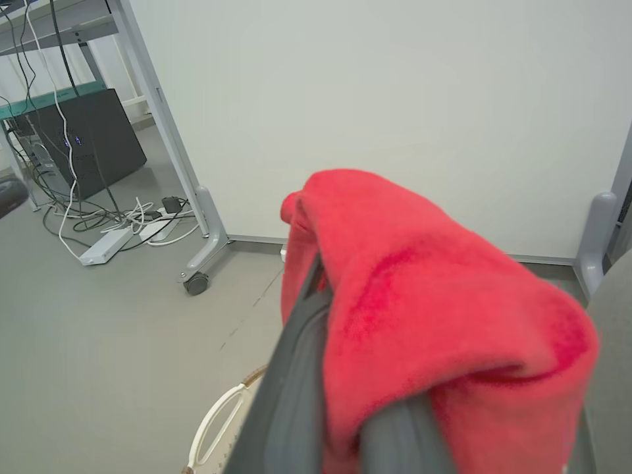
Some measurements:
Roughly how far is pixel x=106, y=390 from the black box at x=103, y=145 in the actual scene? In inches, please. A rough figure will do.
63 inches

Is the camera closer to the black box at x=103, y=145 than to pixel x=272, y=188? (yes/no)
no

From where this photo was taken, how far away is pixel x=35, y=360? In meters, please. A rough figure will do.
0.81 meters

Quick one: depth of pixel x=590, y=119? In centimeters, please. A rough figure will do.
49 centimeters

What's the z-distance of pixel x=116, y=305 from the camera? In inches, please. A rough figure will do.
37 inches

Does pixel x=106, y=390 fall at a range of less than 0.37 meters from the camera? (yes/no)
no

